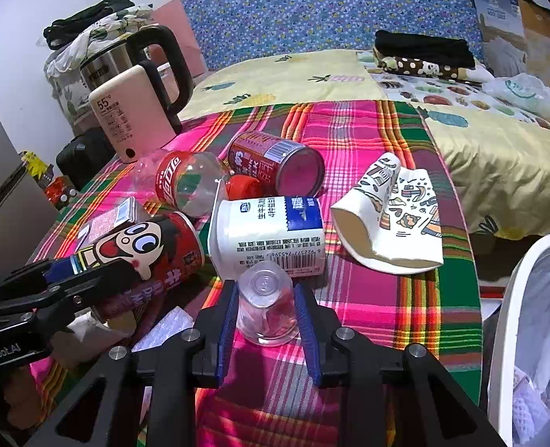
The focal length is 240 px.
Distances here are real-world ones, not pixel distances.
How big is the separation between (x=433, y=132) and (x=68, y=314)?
0.562 m

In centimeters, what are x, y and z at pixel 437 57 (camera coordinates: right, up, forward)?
(62.5, 62.6, 60.3)

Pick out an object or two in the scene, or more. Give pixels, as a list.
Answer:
- clear cup (267, 306)
- bin (507, 322)

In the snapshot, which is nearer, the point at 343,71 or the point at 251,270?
the point at 251,270

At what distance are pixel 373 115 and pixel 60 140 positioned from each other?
141.6 cm

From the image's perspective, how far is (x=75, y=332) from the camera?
0.112 meters

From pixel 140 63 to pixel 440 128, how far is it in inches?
22.68

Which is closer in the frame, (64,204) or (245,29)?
(64,204)

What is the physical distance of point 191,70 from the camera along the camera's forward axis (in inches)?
47.89

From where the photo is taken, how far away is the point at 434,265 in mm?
123

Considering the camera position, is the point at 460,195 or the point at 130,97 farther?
the point at 460,195

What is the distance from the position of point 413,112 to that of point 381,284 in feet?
0.912

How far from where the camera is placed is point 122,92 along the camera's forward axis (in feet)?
0.948

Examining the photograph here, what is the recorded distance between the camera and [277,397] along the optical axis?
10.7 cm

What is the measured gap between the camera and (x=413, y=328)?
11.7 centimetres

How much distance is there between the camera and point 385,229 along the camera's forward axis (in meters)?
0.154

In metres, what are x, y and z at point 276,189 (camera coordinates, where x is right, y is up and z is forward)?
(0.001, 0.024, 0.177)

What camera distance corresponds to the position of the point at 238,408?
0.344 ft
